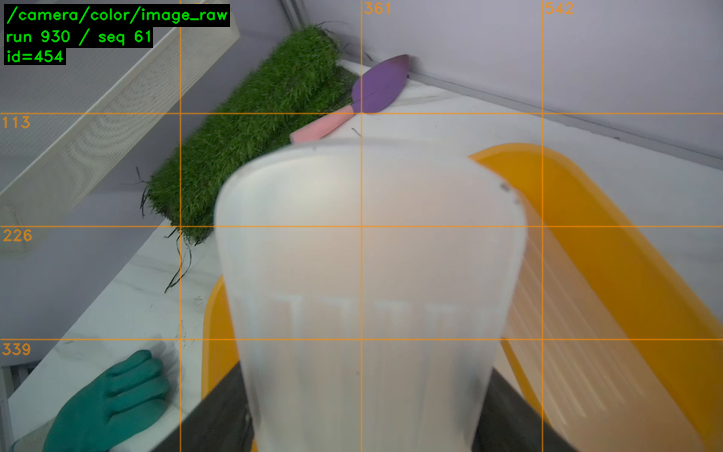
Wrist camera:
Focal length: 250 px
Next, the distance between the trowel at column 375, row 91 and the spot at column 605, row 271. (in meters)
Between the trowel at column 375, row 91 and the spot at column 605, row 271, the distance is 0.338 m.

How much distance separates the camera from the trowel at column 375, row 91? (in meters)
From the viewpoint of this photo, the trowel at column 375, row 91 is 0.392 m away.

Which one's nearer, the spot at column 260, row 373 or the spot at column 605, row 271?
In the depth comparison of the spot at column 260, row 373 and the spot at column 605, row 271, the closer one is the spot at column 260, row 373.

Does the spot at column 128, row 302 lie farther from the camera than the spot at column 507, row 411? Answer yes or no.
Yes.

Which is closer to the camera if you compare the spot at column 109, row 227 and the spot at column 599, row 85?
Between the spot at column 109, row 227 and the spot at column 599, row 85, the one more in the foreground is the spot at column 599, row 85.

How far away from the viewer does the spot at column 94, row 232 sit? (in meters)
The spot at column 94, row 232 is at a depth of 0.382 m.

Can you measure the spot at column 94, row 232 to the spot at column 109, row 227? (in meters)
The distance separating the spot at column 94, row 232 and the spot at column 109, row 227 is roughly 0.018 m.

